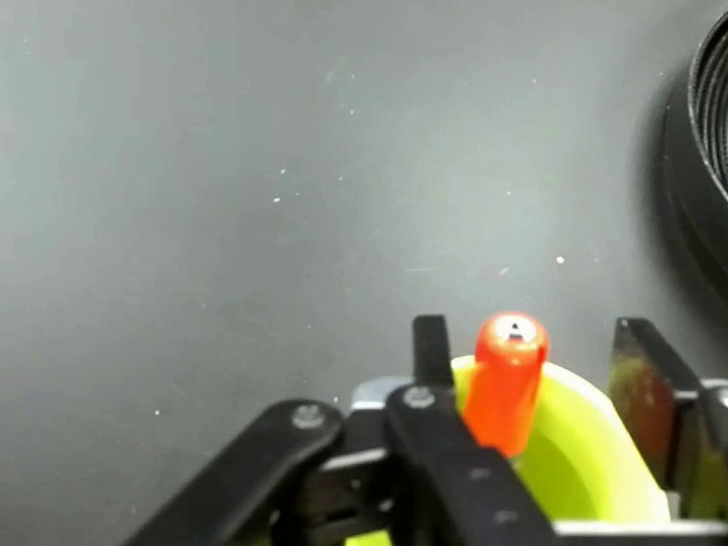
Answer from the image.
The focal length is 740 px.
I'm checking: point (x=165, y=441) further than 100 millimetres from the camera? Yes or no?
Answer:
yes
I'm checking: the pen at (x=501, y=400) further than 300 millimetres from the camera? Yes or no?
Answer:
no
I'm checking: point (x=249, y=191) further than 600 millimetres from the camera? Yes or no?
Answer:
no
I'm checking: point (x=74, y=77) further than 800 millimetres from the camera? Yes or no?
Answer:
no
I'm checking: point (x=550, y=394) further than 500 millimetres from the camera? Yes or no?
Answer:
no
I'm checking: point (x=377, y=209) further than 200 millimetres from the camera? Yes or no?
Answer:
yes
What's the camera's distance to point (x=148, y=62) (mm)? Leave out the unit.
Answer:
321
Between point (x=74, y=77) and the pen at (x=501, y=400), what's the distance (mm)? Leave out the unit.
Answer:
241
